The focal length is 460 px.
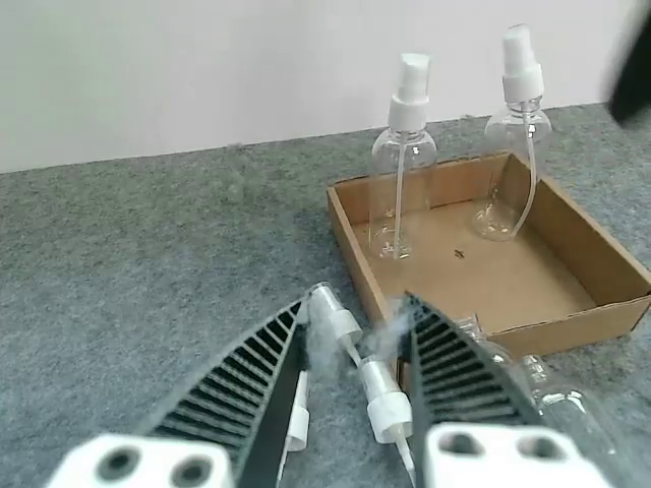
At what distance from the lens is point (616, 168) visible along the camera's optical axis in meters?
0.421

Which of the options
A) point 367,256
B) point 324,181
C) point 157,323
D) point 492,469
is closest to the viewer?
point 492,469

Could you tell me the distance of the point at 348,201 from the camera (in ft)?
1.168

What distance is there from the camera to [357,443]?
0.243 metres

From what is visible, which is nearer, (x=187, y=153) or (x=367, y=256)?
(x=367, y=256)

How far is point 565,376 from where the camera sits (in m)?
0.269

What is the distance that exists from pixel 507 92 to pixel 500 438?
0.859ft

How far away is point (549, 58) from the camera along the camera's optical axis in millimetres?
457

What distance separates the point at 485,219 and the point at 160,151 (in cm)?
31.9

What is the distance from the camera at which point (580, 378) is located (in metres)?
0.267

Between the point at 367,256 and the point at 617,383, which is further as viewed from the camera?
the point at 367,256

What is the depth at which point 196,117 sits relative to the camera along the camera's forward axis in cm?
44.6

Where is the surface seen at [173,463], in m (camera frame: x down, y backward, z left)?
(0.035, -0.074, 0.024)

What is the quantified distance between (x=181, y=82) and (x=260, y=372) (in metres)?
0.382

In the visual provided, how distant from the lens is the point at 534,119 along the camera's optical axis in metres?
0.296

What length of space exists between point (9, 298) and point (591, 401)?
384mm

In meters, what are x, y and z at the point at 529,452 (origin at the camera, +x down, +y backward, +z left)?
(0.035, -0.077, -0.034)

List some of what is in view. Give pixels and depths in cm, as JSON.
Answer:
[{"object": "pale wall", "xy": [202, 62], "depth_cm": 41.3}]
